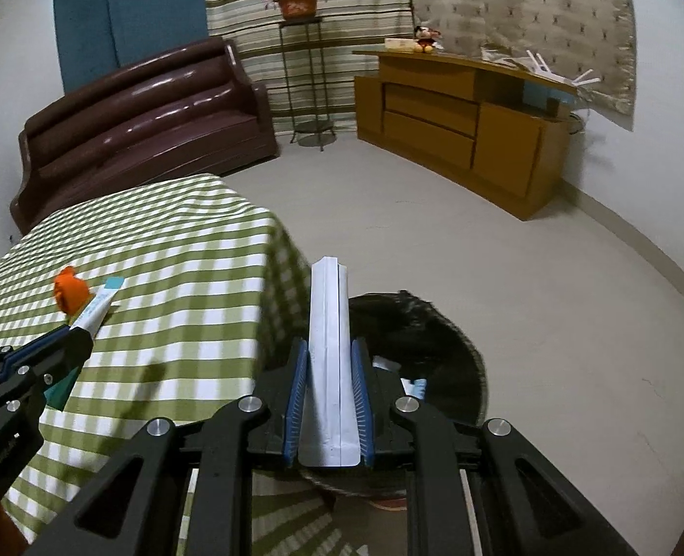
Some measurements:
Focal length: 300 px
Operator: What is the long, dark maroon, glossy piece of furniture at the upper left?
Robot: A sofa
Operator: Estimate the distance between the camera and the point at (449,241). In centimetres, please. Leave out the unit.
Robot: 113.0
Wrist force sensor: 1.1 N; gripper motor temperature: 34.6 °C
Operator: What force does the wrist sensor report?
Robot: The wrist sensor reports a force of 1.1 N.
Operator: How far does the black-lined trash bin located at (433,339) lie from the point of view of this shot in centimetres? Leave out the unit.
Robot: 31.9
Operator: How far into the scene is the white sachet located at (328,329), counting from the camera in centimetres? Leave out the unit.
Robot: 12.6
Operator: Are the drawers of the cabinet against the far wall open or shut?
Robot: The drawers of the cabinet are shut.
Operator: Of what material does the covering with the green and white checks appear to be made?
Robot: Woven fabric
